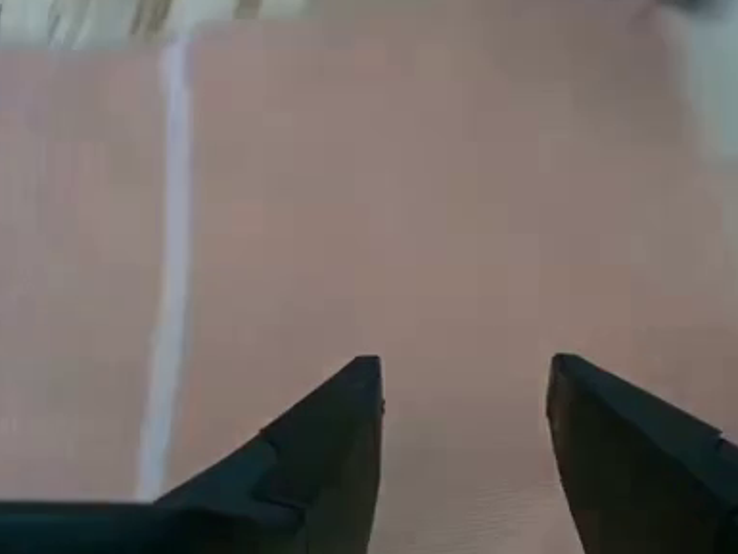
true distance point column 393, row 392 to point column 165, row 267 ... 82 millimeters.
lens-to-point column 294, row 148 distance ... 217 millimeters.
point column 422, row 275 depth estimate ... 194 millimeters.
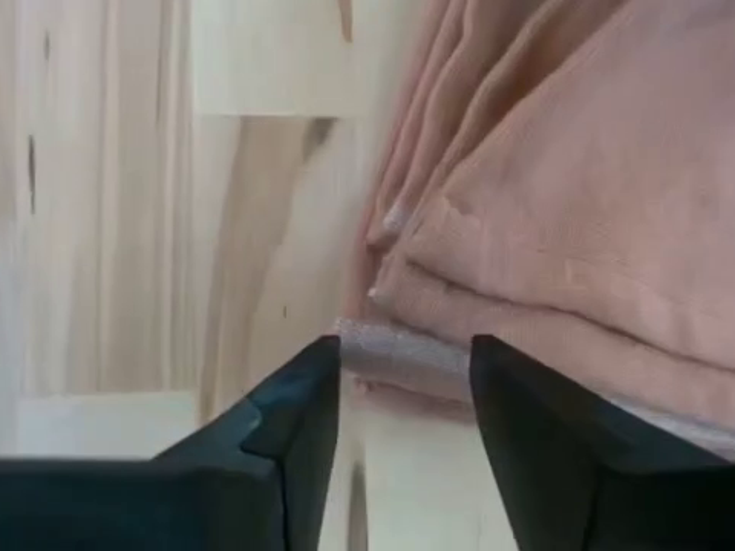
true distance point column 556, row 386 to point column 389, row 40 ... 105 millimeters.
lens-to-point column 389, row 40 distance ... 138 millimeters.
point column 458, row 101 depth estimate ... 138 millimeters.
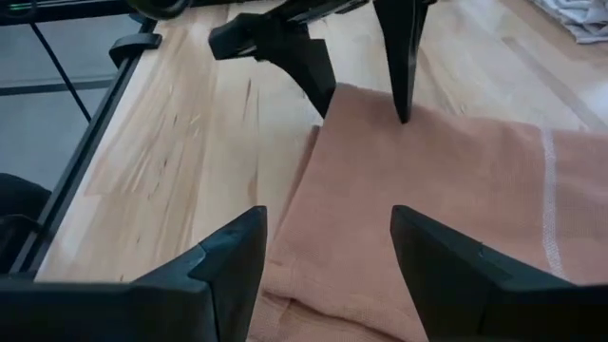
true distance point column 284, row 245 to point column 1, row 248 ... 190 millimeters.
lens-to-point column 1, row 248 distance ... 204 millimeters.
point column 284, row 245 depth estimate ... 193 millimeters.
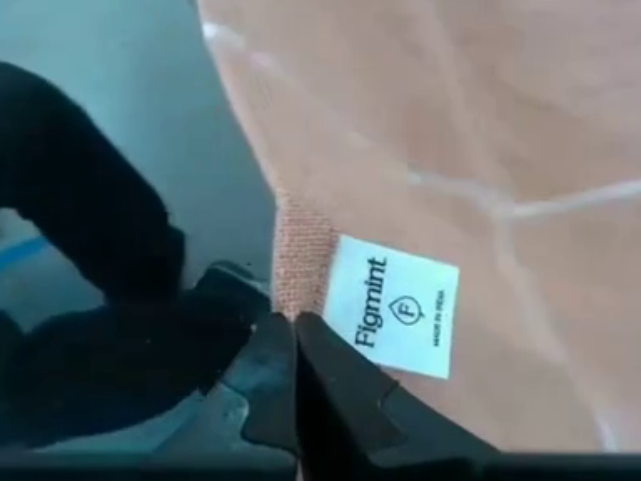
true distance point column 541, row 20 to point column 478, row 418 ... 210 millimeters.
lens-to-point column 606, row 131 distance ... 290 millimeters.
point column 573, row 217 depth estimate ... 283 millimeters.
